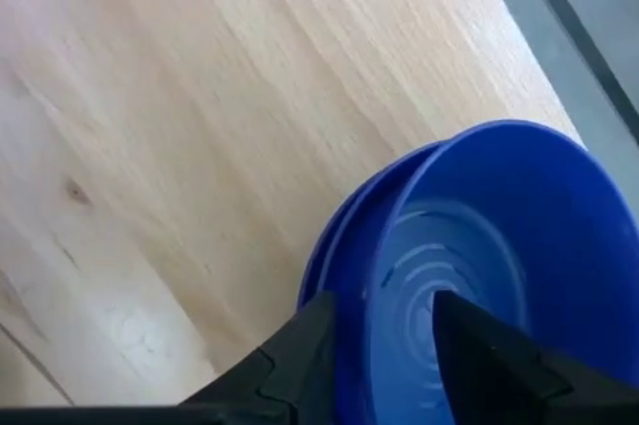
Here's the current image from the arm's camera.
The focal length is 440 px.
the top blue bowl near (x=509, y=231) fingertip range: 78 millimetres.
